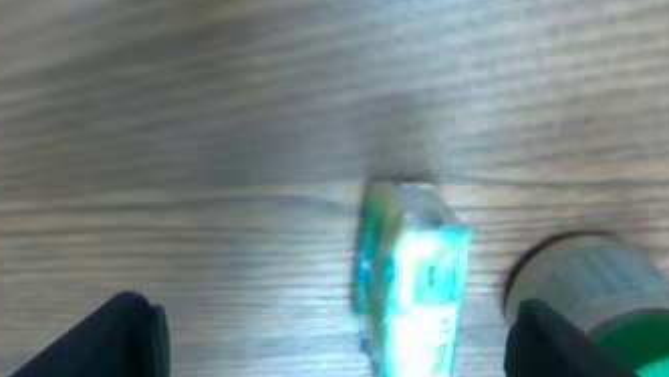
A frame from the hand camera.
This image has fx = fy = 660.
Q: How much farther forward along the gripper's pointing direction is the green packet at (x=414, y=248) than the fingertips, in centimetres?
A: 11
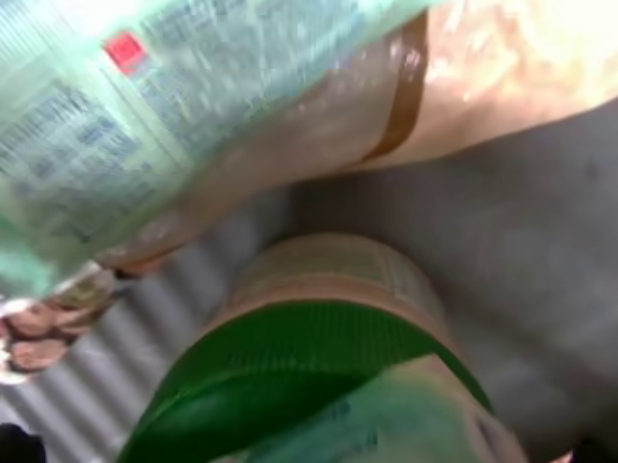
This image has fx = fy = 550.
Q: How much farther forward along the gripper's pointing direction is the green-lidded container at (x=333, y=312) than the fingertips, in centimetres?
A: 1
